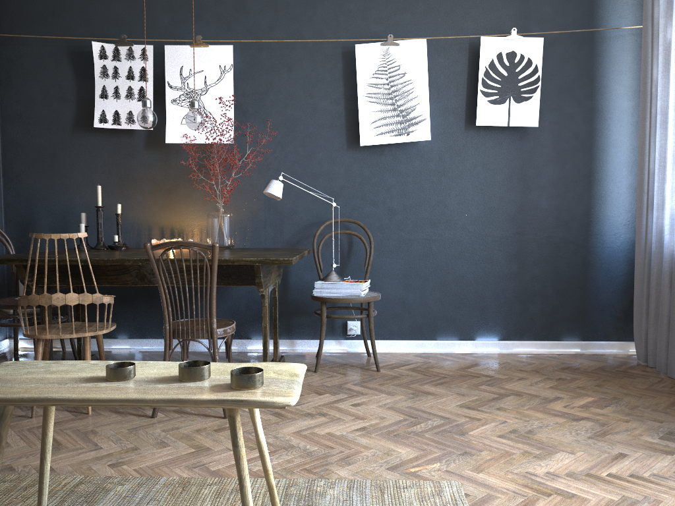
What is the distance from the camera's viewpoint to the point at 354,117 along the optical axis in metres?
3.95

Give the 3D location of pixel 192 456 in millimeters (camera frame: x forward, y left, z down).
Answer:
(2239, 554, 746)

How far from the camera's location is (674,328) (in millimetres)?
3307

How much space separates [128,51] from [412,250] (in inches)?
91.3

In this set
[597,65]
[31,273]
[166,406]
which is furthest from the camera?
[597,65]

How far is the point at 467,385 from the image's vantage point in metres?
3.20

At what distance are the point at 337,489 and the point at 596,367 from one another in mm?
2293

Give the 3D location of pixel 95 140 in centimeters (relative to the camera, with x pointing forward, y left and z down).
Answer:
(403, 166, -84)

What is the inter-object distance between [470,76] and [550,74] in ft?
1.73

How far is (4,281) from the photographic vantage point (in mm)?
4109

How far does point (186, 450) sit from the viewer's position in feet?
7.53

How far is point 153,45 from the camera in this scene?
3.97 meters

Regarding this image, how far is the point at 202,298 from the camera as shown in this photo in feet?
13.4

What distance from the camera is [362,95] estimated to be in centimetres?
385

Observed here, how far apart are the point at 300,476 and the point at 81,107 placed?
10.3 feet

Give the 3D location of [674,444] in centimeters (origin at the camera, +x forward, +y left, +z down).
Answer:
(235, -136, 73)

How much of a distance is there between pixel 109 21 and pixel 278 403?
145 inches

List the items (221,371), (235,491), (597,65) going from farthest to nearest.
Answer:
(597,65), (235,491), (221,371)

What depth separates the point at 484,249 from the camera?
3.98 metres

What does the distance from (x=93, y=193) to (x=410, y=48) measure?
237 cm

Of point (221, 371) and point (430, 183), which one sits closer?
point (221, 371)

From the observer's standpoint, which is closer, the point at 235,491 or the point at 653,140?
the point at 235,491

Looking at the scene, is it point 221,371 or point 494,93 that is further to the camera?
point 494,93
